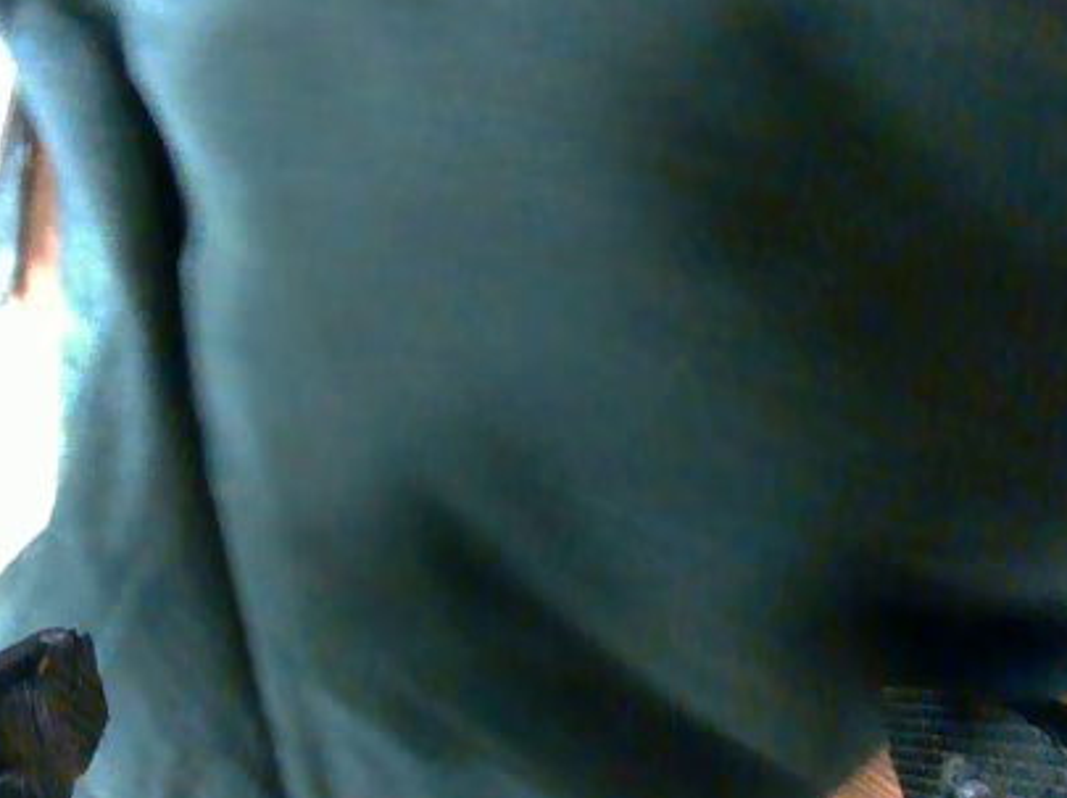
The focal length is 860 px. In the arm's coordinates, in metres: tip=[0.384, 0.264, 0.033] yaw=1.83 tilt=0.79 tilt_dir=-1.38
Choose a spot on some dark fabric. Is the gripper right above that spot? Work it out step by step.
Dark fabric: pixel (625, 269)
Going straight down, the gripper lands at: (649, 566)
Gap right in the image ≈ -0.008 m
Gap up in the image ≈ 0.038 m
Image right, in the arm's axes = (cos(yaw), sin(yaw)) = (cos(1.83), sin(1.83)) = (-0.256, 0.967)
Image up, in the arm's axes = (-sin(yaw), cos(yaw)) = (-0.967, -0.256)
Move = gap right · image right + gap up · image up = -0.008 · (-0.256, 0.967) + 0.038 · (-0.967, -0.256) = (-0.035, -0.017) m
Goal = tip + move = (0.384, 0.264) + (-0.035, -0.017) = (0.349, 0.247) m
Distance to move = √((-0.035)² + (-0.017)²) = 0.039 m
Lined up (within 0.02 m)? 0.039 ≥ 0.02, so no
